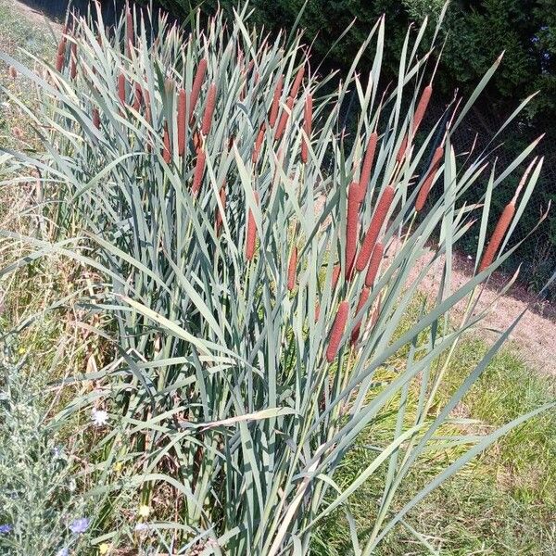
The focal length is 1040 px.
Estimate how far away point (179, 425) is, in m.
2.435
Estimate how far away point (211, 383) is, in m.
2.349
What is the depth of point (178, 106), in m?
2.283
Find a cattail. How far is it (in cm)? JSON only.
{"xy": [351, 228], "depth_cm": 181.0}
